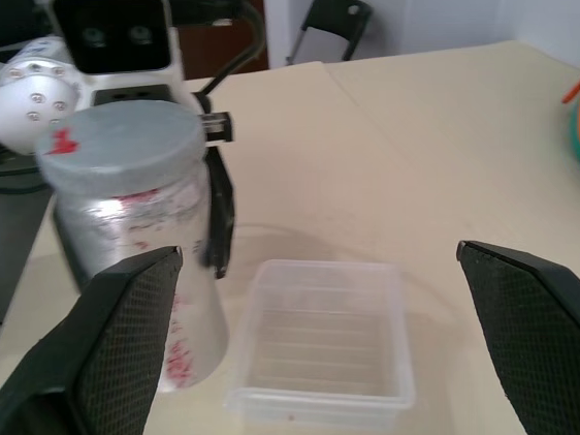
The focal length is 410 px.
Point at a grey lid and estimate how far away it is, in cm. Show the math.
Position in the image: (121, 149)
Edges: (40, 167), (202, 129)
Span in the image = sqrt((202 - 40)^2 + (167 - 129)^2) = 166 px
Physical span ≈ 5.0 cm
Depth = focal length * physical span / span in the image = 410 * 5.0 / 166 = 12.3 cm
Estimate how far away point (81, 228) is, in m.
0.128
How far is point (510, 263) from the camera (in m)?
0.081
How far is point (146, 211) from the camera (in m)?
0.128
